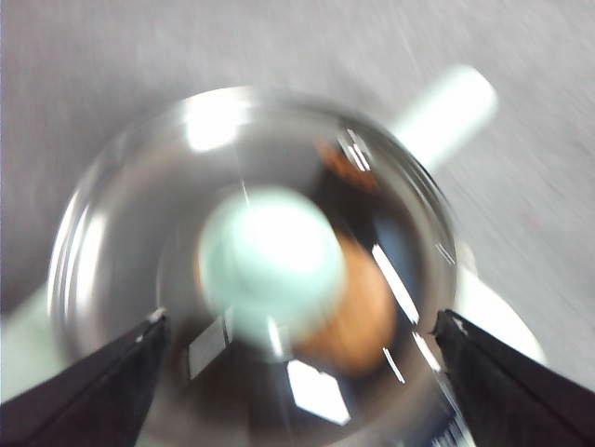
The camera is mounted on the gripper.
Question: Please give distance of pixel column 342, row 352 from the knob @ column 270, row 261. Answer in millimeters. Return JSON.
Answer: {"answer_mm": 59}

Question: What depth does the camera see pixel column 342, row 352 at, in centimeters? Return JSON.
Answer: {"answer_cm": 17.0}

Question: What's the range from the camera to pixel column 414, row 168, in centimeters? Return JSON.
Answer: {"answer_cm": 18.9}

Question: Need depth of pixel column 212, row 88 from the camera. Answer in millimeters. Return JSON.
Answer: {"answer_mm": 346}

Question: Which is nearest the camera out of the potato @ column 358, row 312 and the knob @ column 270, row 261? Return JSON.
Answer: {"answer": "knob"}

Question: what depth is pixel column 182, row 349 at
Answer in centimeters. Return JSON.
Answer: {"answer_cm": 16.3}

